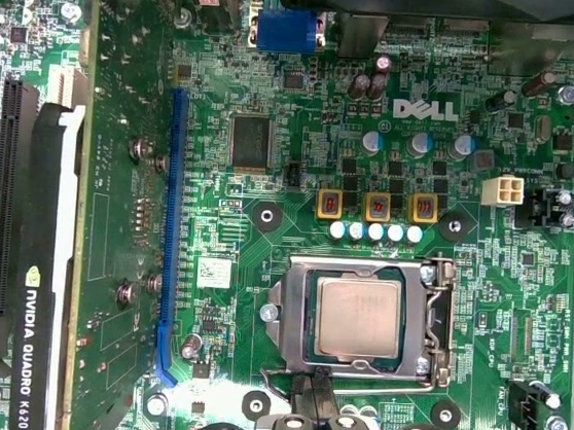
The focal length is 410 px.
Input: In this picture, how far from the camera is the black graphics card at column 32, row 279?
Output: about 90 mm
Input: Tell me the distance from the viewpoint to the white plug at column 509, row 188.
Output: about 152 mm
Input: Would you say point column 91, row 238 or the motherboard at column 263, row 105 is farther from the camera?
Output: the motherboard at column 263, row 105
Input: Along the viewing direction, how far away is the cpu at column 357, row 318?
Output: about 156 mm
